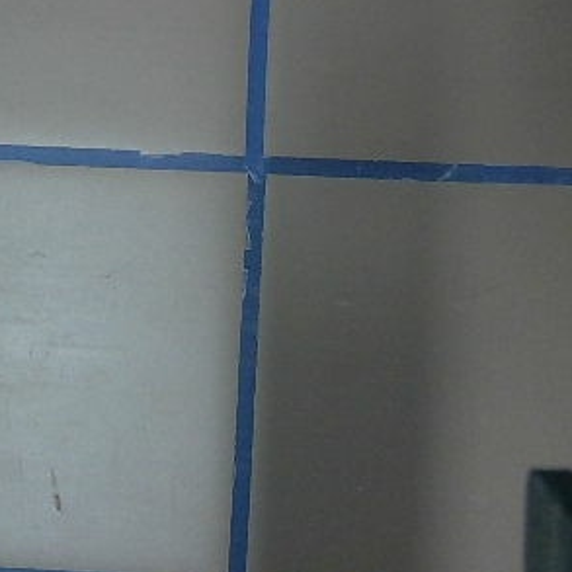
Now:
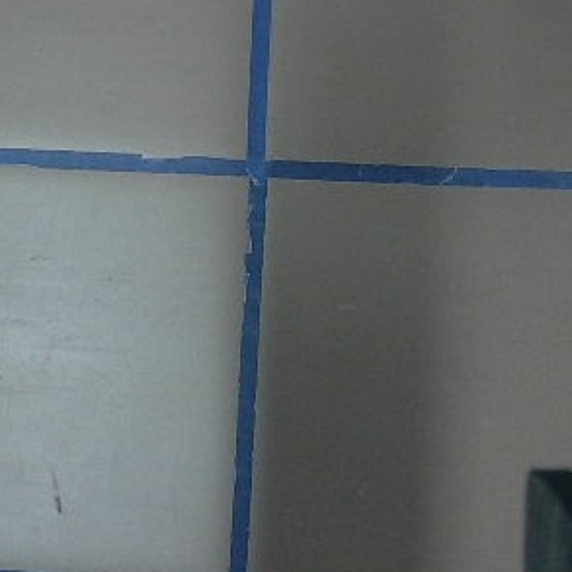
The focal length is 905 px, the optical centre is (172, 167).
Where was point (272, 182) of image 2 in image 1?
[270, 178]
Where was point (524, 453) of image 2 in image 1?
[523, 452]
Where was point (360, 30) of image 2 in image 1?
[358, 26]
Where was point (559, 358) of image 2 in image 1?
[558, 354]
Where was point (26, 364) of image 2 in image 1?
[24, 361]
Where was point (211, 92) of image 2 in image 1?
[210, 89]
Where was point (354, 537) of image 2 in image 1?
[353, 534]
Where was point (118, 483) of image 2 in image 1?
[117, 480]
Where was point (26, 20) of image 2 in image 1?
[24, 17]
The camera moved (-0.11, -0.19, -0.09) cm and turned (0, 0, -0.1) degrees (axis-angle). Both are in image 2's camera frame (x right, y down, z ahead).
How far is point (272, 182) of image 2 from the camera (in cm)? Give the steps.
Match in image 1: (270, 178)
Lens distortion: small
With the camera's turn undone = (270, 178) rotated by (0, 0, 0.1) degrees = (270, 178)
Parallax in y = 178 - 182 = -4 px, too small to triangulate
Depth ≈ 49.4 cm
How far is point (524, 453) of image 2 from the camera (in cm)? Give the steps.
Match in image 1: (523, 452)
Lens distortion: small
With the camera's turn undone = (523, 452) rotated by (0, 0, 0.1) degrees = (523, 453)
Parallax in x = 523 - 524 = -1 px, too small to triangulate
Depth ≈ 49.7 cm
